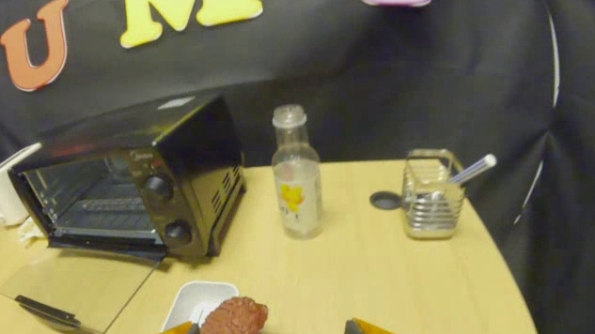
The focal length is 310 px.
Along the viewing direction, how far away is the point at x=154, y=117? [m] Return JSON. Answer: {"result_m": 0.386}
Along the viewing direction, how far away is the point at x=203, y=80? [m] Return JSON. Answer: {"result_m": 0.656}
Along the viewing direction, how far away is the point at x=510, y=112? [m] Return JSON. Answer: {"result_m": 0.619}
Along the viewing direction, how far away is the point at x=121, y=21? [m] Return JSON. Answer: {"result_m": 0.587}
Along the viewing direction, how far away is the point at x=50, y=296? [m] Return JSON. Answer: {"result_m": 0.304}
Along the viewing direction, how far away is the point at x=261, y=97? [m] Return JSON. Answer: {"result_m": 0.665}
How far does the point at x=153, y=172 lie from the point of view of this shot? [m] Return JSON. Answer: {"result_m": 0.297}
